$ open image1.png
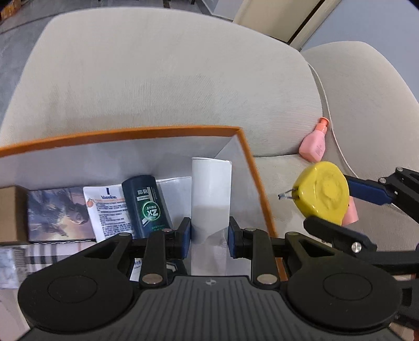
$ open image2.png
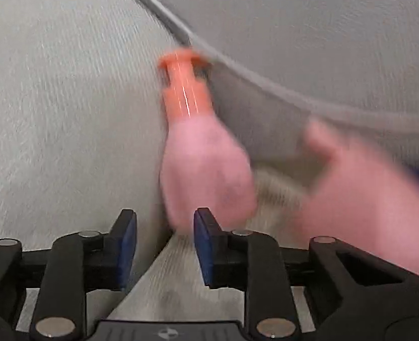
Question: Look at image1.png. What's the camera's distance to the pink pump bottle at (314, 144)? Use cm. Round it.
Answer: 34 cm

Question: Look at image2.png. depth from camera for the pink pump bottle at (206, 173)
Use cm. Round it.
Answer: 18 cm

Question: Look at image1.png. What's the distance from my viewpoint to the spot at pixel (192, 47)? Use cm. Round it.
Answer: 26 cm

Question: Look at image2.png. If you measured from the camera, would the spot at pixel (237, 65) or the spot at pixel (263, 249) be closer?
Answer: The spot at pixel (263, 249)

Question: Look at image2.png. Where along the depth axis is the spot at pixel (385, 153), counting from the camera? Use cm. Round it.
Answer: 18 cm

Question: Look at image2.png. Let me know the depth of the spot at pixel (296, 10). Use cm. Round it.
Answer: 17 cm

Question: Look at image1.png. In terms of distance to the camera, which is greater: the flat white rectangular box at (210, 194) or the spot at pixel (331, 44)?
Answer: The spot at pixel (331, 44)

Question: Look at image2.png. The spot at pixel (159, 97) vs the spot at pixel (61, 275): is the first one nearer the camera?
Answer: No

